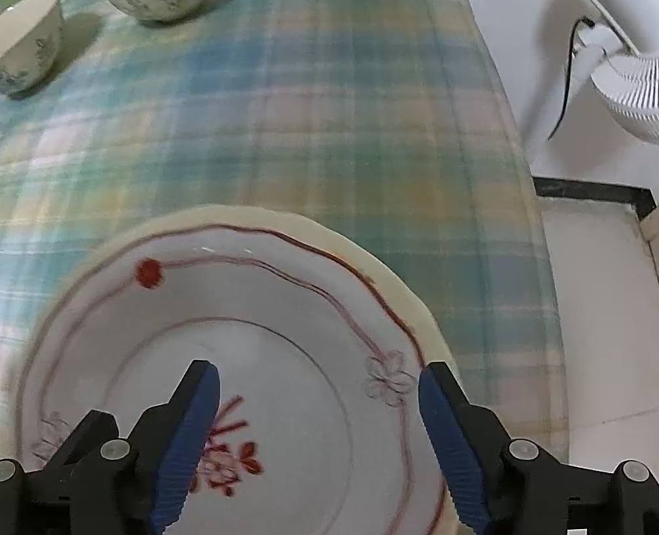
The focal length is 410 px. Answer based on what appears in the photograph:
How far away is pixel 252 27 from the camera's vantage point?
0.289 m

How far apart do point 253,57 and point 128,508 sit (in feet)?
0.968

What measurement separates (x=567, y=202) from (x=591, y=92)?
444 mm

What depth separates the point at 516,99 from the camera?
690 millimetres

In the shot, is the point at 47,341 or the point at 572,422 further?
the point at 572,422

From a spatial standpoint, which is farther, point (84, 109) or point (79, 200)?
point (84, 109)

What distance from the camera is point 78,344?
0.496 ft

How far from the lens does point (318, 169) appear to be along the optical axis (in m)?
0.230

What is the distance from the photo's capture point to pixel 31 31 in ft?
0.735

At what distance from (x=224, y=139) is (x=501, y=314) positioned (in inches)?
7.59

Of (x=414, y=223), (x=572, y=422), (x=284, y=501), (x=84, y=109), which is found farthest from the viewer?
(x=572, y=422)

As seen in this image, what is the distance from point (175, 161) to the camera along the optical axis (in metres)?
0.239

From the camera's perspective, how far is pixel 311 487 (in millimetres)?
144

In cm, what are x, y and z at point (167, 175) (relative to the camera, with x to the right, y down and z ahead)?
(-10.1, -5.7, 23.5)

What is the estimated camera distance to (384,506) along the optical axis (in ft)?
0.414

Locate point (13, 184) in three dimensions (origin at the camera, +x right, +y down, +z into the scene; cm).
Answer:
(-24.9, -6.6, 24.5)

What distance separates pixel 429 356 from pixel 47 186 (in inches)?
10.83

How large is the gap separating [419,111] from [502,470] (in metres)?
0.225

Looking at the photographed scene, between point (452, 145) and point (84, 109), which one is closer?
point (452, 145)

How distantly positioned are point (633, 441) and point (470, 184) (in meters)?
1.029

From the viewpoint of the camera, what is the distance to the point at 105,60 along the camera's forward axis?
290 millimetres

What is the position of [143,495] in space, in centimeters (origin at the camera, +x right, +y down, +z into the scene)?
(-3.6, 4.5, 6.5)

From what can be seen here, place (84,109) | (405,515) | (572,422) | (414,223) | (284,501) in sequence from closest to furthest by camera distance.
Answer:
(405,515), (284,501), (414,223), (84,109), (572,422)
